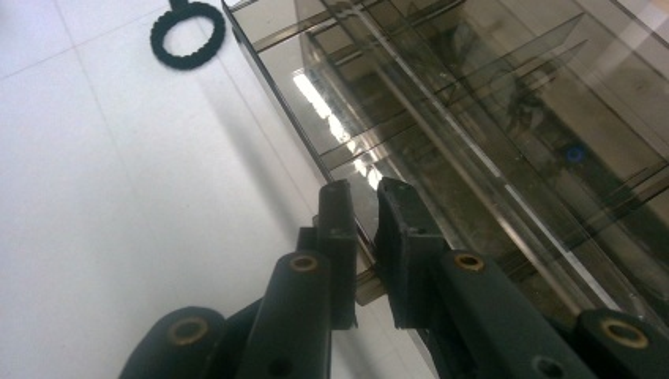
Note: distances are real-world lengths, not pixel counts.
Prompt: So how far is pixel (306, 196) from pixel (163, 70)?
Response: 6 in

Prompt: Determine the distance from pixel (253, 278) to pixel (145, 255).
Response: 3 in

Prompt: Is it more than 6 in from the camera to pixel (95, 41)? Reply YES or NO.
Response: YES

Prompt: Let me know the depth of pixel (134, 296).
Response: 8 in

